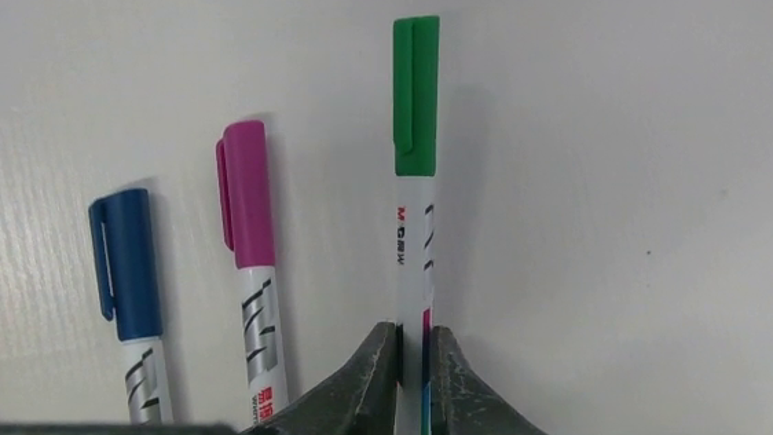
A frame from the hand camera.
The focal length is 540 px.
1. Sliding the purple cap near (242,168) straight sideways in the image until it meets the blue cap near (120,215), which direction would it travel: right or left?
left
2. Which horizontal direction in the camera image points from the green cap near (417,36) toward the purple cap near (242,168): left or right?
left
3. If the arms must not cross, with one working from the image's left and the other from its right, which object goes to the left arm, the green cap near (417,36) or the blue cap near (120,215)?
the blue cap
